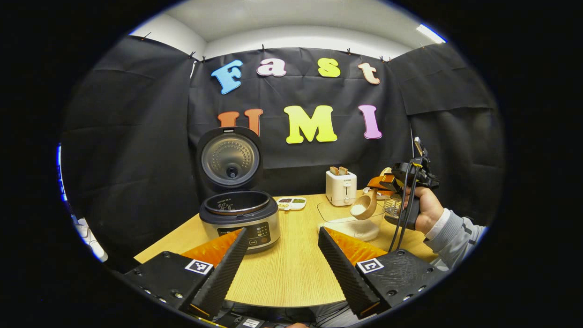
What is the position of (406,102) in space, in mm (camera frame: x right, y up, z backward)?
(1057, 645, -955)

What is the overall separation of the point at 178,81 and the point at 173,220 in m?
1.137

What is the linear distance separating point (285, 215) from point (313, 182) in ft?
1.439

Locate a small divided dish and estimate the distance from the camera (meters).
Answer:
(292, 203), 0.744 meters

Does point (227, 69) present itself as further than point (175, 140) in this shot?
Yes

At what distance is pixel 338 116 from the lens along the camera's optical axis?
99.5 centimetres

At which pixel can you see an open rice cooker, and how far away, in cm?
(239, 220), 30.1 cm

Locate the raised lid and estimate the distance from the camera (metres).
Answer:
(230,158), 0.478 metres

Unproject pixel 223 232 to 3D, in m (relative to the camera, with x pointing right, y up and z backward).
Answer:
(-0.155, -0.180, -0.286)

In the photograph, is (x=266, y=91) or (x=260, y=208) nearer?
(x=260, y=208)

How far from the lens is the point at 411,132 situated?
991mm

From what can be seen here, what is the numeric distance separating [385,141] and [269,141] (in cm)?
89.8

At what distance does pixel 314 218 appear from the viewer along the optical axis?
57.5cm

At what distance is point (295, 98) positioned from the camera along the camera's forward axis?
0.978 meters

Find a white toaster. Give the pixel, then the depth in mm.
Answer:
[340, 188], 654 mm

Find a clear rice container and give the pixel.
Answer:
(349, 222)

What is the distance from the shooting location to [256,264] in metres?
0.289

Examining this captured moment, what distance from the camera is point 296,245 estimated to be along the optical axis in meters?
0.378

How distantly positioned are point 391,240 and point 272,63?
4.652 feet

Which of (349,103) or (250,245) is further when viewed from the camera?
(349,103)

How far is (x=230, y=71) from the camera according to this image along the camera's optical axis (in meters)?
0.918

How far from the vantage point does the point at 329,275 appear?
0.771ft

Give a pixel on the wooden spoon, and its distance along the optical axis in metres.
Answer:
(364, 206), 0.370 metres
